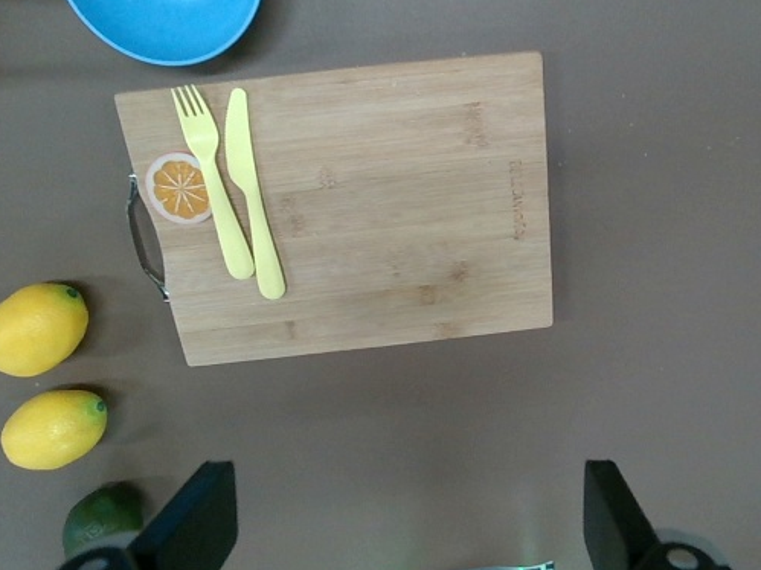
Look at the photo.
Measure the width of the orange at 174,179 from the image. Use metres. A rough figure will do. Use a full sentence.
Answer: The orange at 174,179 measures 0.05 metres across.
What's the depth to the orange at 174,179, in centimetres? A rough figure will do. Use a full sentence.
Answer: From the viewpoint of this photo, the orange at 174,179 is 46 centimetres away.
